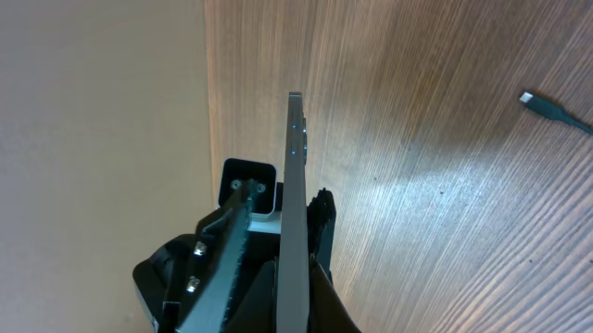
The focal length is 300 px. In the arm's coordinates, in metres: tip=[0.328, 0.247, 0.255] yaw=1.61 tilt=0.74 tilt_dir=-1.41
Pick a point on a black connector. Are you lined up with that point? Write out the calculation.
Black connector: pixel (538, 104)
Spot straight below the gripper: (494, 99)
Offset right in the image ≈ 0.032 m
Offset up in the image ≈ 0.003 m
Image right, in the arm's axes = (cos(yaw), sin(yaw)) = (cos(1.61), sin(1.61)) = (-0.039, 0.999)
Image up, in the arm's axes = (-sin(yaw), cos(yaw)) = (-0.999, -0.039)
Move = offset right * image right + offset up * image up = 0.032 * (-0.039, 0.999) + 0.003 * (-0.999, -0.039) = (-0.004, 0.032) m
Goal = tip + move = (0.328, 0.247) + (-0.004, 0.032) = (0.324, 0.279) m
Length of the move = sqrt((-0.004)^2 + 0.032^2) = 0.032 m
Lined up (within 0.02 m)? 0.032 >= 0.02, so no
